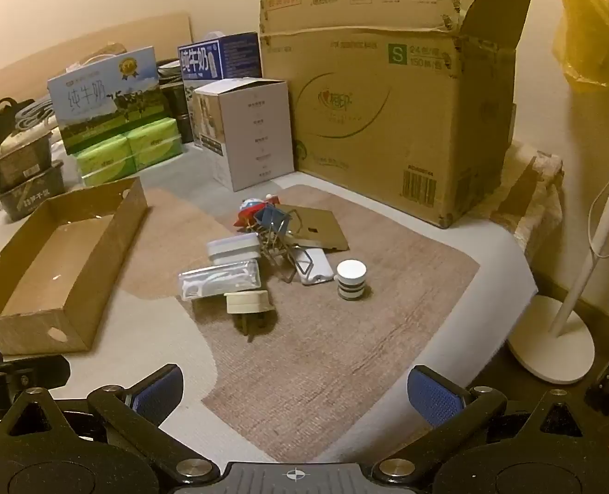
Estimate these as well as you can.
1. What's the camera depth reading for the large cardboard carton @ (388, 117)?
From the viewpoint of this photo, the large cardboard carton @ (388, 117) is 0.459 metres away.
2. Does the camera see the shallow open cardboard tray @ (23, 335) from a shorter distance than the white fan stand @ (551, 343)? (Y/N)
Y
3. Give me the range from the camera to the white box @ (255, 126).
Along the camera's viewing axis, the white box @ (255, 126) is 0.576 metres out.
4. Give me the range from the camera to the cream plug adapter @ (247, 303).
Relative to the camera, the cream plug adapter @ (247, 303) sits at a depth of 0.327 metres.
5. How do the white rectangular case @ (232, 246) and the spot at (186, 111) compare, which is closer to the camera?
Of the white rectangular case @ (232, 246) and the spot at (186, 111), the one in front from the camera's view is the white rectangular case @ (232, 246).
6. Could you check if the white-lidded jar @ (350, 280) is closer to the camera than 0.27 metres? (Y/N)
N
